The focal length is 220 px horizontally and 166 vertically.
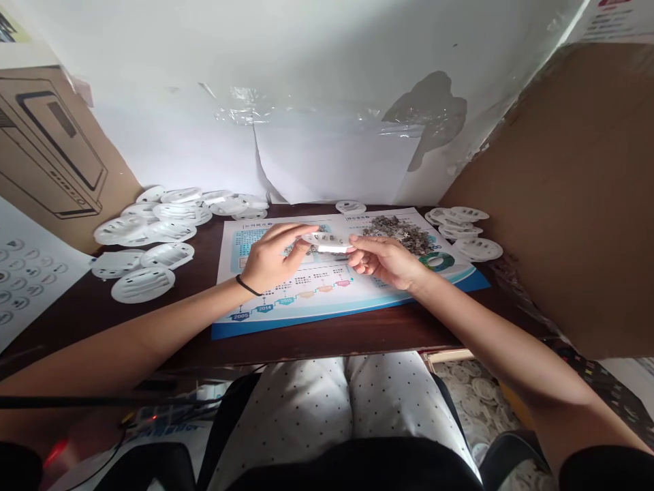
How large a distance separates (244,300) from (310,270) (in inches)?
4.51

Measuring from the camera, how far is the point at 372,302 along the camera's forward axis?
310mm

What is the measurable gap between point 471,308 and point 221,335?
300 millimetres

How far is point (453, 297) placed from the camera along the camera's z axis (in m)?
0.249

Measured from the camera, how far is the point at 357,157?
0.418 m

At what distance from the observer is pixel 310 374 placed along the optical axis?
0.390 meters

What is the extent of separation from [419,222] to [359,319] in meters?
0.315

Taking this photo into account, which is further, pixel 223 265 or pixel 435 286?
pixel 223 265

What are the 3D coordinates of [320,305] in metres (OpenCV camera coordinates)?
(-0.009, 0.110, 0.304)

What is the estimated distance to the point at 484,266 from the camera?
37.6 cm

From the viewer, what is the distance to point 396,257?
0.254 m

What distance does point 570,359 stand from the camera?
30.0 cm

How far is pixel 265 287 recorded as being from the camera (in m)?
0.278

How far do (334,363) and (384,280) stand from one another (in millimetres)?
285

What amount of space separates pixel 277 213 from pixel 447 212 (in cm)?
36.4

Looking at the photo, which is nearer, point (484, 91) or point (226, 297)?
point (226, 297)

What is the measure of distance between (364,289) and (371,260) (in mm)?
69

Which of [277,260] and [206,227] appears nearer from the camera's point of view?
[277,260]

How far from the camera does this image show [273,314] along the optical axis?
0.289 meters

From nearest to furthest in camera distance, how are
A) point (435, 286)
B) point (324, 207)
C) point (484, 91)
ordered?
point (435, 286)
point (484, 91)
point (324, 207)

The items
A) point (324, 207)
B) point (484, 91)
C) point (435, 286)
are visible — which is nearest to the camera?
point (435, 286)

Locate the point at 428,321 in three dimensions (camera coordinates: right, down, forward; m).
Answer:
(0.144, 0.142, 0.297)

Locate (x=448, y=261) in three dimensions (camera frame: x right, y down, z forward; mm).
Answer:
(223, 38, 385)
